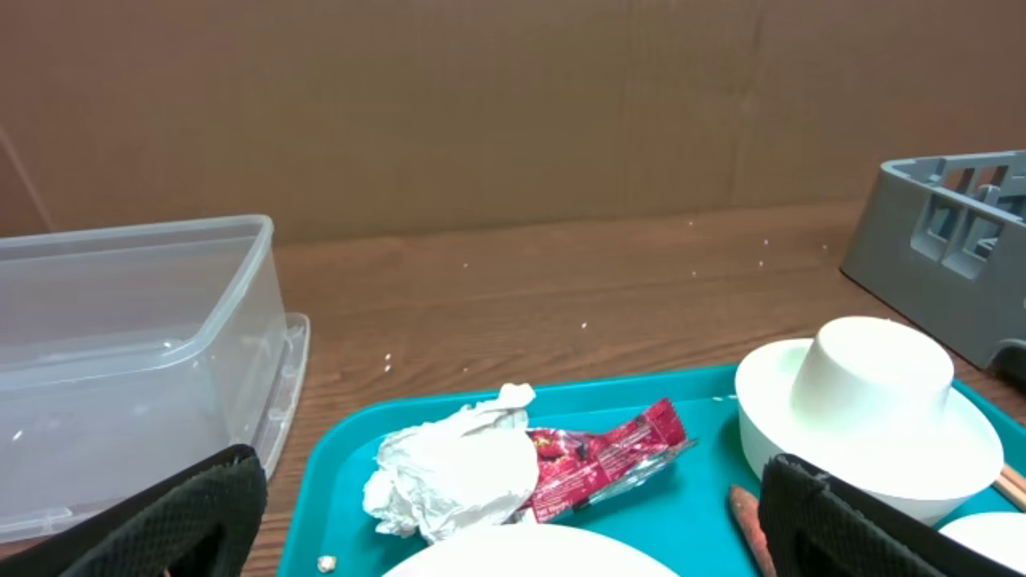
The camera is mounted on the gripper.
| the white tissue grip opening | 5.4 centimeters. |
| max dimension of the white tissue | 8.9 centimeters. |
| the red wrapper distance from viewpoint | 28.0 centimeters. |
